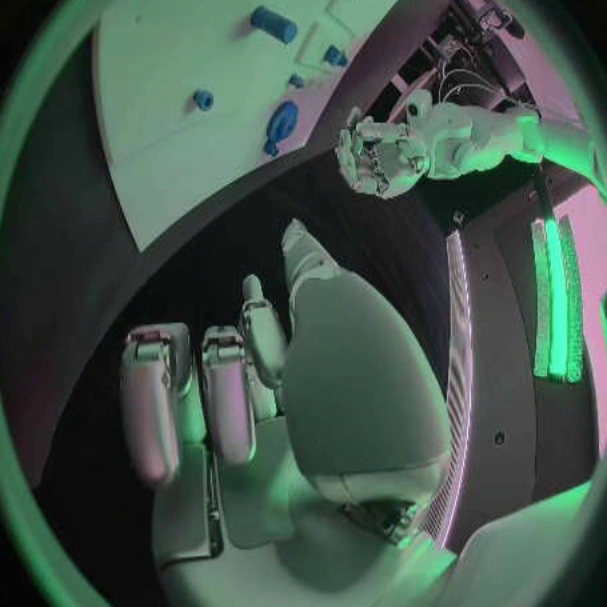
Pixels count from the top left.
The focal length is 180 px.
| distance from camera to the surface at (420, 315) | 47 in |
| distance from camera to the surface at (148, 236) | 7 in |
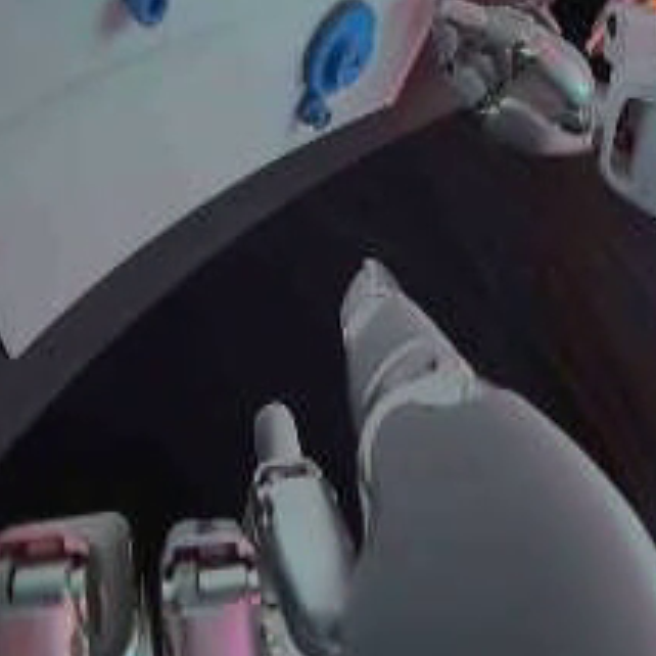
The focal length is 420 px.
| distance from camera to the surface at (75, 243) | 8 in |
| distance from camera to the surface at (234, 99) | 10 in |
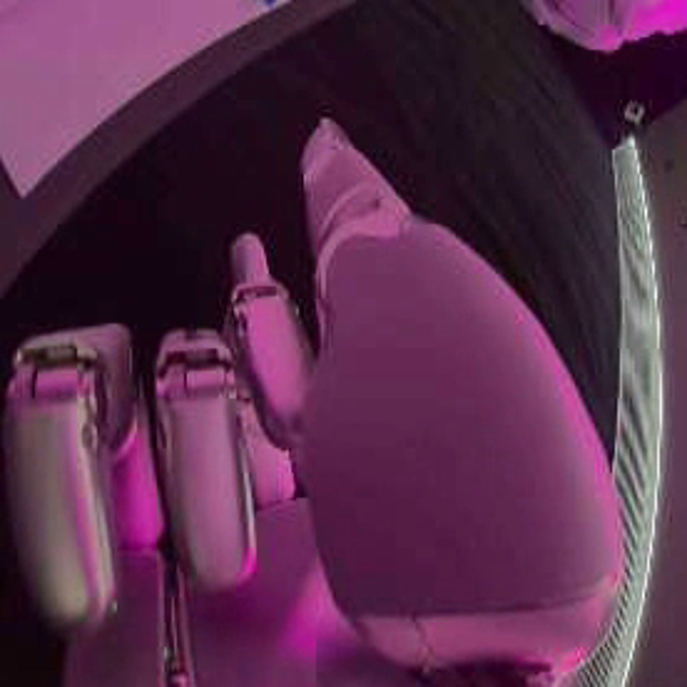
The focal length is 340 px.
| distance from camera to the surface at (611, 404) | 52 in |
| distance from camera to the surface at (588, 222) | 56 in |
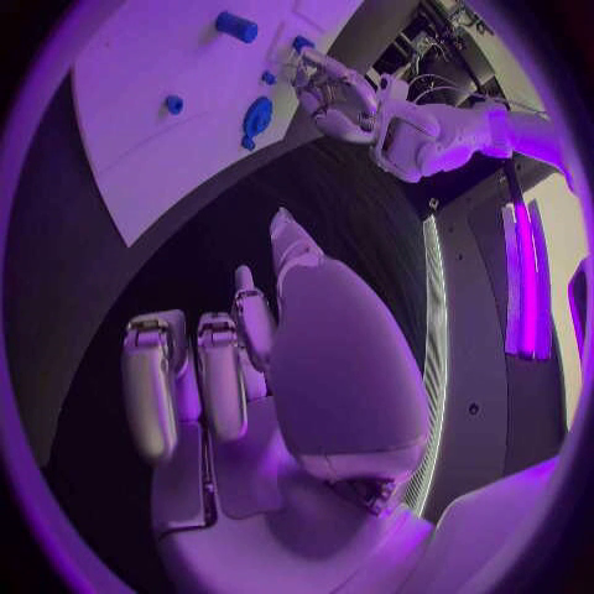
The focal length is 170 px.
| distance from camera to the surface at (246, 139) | 9 in |
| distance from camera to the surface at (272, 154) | 15 in |
